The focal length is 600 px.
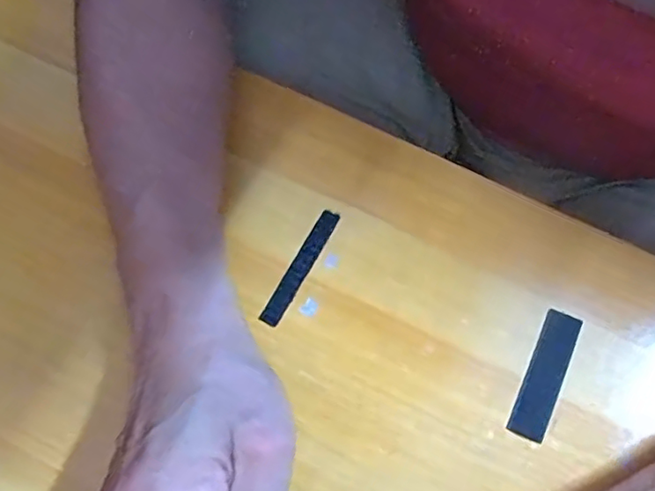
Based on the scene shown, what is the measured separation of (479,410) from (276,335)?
0.114 m

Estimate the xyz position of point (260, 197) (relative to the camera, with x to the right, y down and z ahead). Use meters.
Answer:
(-0.038, -0.027, 0.351)

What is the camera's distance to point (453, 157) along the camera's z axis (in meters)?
0.472

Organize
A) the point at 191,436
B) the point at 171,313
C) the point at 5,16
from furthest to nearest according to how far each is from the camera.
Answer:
the point at 5,16, the point at 171,313, the point at 191,436

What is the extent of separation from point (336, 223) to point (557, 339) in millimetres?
138

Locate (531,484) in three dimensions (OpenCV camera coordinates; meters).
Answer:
(0.102, 0.120, 0.293)

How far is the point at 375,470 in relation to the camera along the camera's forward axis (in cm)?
30.4

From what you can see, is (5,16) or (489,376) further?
(5,16)

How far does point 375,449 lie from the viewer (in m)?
0.308

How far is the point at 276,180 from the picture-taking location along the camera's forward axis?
0.355 m

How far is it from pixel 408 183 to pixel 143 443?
204 millimetres

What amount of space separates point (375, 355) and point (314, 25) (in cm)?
24.8

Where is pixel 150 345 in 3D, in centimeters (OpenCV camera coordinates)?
(-7.6, 4.3, 27.0)

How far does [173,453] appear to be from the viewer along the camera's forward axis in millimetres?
216

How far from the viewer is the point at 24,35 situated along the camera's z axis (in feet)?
1.405

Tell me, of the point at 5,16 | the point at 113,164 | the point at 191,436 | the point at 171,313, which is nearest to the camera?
the point at 191,436

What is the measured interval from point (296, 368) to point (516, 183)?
0.809 ft

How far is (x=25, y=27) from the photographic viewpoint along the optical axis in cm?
42.8

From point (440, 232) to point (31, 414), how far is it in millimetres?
237

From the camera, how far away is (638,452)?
0.290m

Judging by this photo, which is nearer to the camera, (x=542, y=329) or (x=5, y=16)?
(x=542, y=329)

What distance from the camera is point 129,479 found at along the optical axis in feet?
0.698

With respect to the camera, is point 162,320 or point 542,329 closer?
point 162,320
